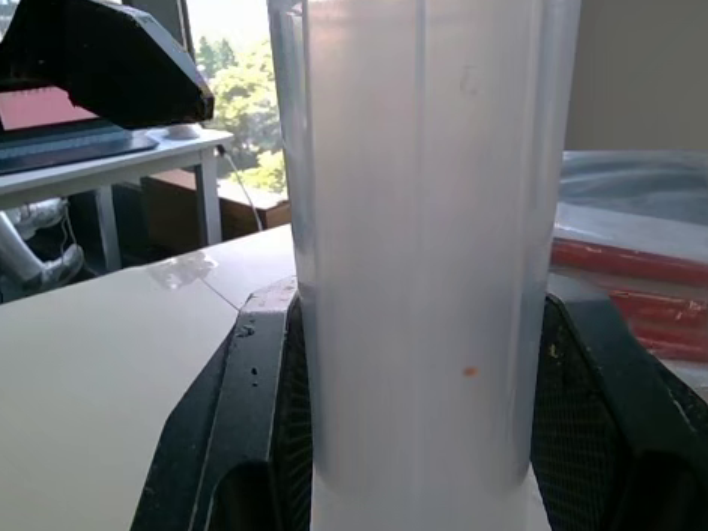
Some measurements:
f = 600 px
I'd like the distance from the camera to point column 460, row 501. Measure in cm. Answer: 8.2 cm
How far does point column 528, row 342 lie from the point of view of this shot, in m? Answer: 0.077 m
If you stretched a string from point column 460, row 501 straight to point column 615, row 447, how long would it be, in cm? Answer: 2.7 cm
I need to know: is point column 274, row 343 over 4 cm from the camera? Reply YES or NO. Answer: YES
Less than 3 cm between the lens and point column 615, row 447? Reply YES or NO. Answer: NO
